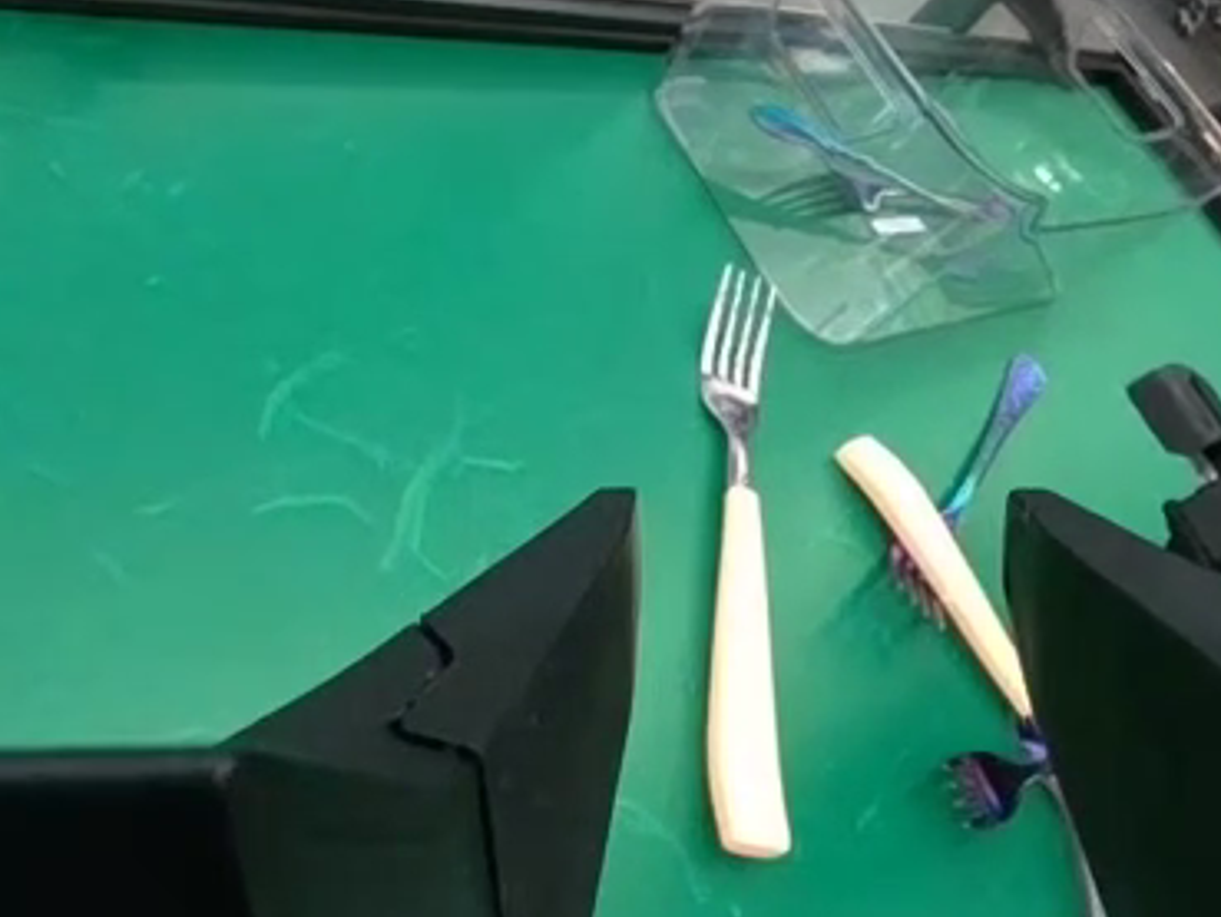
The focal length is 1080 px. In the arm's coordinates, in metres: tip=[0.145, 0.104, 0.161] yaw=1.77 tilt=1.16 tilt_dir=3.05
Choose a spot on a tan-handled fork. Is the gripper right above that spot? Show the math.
Tan-handled fork: at (739, 319)
Where the gripper would land: (318, 907)
Offset right in the picture: about 0.103 m
Offset up in the picture: about 0.214 m
Picture right, in the arm's axes = (cos(yaw), sin(yaw)) = (cos(1.77), sin(1.77)) = (-0.198, 0.980)
Picture up, in the arm's axes = (-sin(yaw), cos(yaw)) = (-0.980, -0.198)
Move = offset right * picture right + offset up * picture up = 0.103 * (-0.198, 0.980) + 0.214 * (-0.980, -0.198) = (-0.230, 0.059) m
New position = tip + move = (0.145, 0.104) + (-0.230, 0.059) = (-0.085, 0.163) m
Distance to move = sqrt((-0.230)^2 + 0.059^2) = 0.237 m
Lined up (within 0.02 m)? 0.237 >= 0.02, so no
